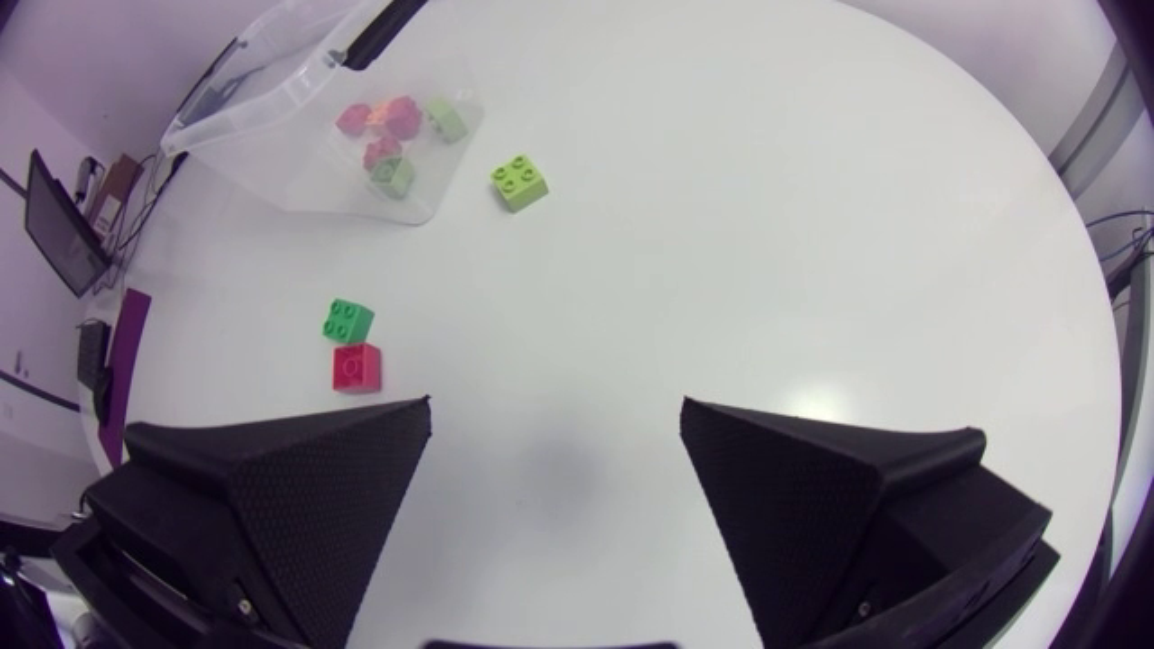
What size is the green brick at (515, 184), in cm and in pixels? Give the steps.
True size ≈ 3.2 cm
Edges: (500, 194), (538, 171)
Size in the image = sqrt((538 - 500)^2 + (194 - 171)^2) = 44 px
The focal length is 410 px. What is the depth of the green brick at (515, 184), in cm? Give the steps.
Distance from the camera = focal length * true size / size in the image = 410 * 3.2 / 44 = 29.8 cm
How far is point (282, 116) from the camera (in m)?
0.156
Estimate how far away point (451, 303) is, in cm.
28.7
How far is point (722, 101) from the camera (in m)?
0.301
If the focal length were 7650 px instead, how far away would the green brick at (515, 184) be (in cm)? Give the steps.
Distance from the camera = focal length * true size / size in the image = 7650 * 3.2 / 44 = 556.4 cm
